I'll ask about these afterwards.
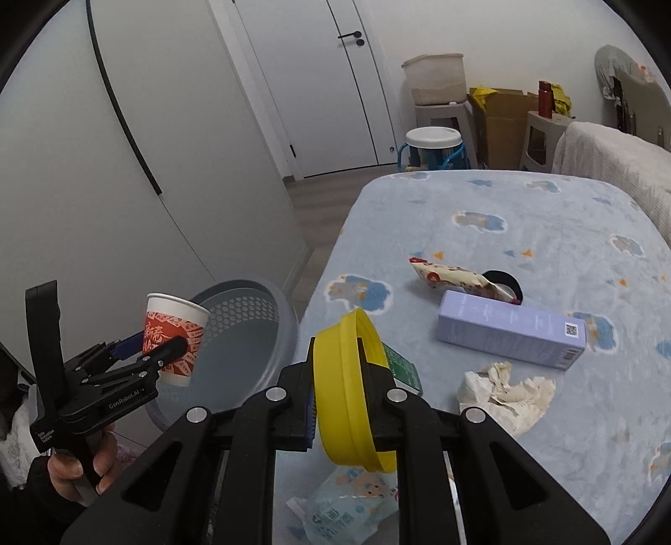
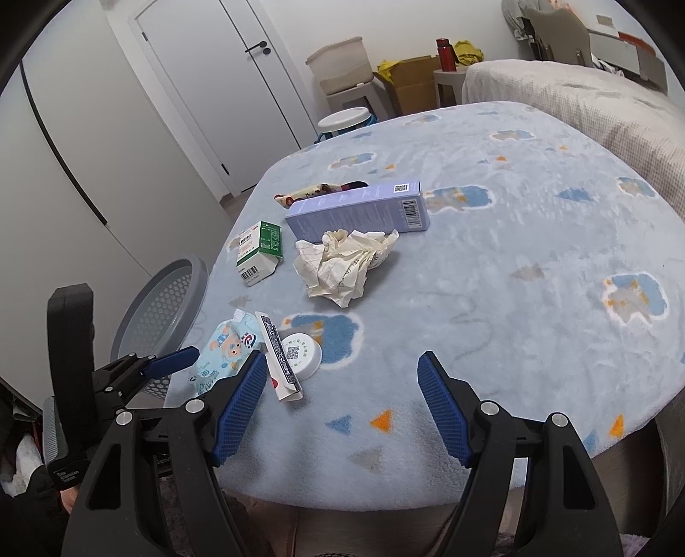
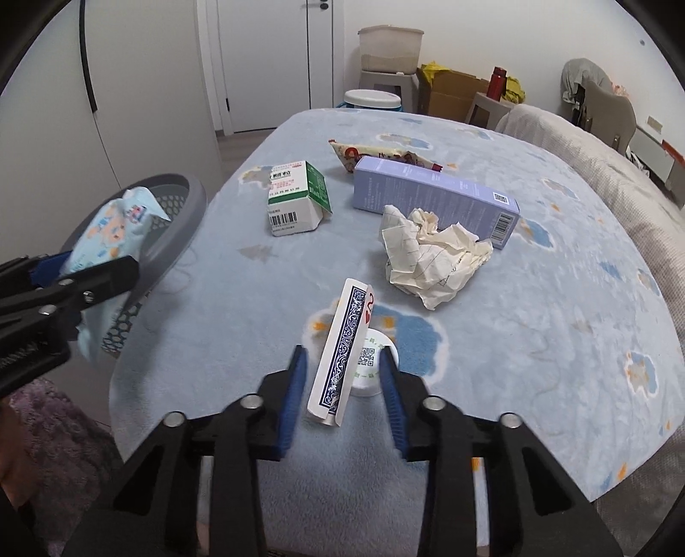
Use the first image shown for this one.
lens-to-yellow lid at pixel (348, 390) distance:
77 mm.
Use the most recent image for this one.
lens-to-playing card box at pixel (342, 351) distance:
131 mm.
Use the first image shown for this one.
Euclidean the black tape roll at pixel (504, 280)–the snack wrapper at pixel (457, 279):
80 mm.
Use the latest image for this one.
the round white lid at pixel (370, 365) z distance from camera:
139 mm.
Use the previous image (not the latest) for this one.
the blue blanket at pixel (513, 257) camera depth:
194 mm.
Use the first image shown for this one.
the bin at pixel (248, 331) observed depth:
463 mm.
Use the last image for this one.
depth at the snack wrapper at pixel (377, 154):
239 mm.
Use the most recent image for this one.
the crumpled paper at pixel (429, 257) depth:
159 mm.
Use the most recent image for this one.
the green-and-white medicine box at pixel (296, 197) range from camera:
209 mm.
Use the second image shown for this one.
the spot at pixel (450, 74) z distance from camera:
837 mm.
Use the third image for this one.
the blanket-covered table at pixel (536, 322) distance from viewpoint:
166 mm.
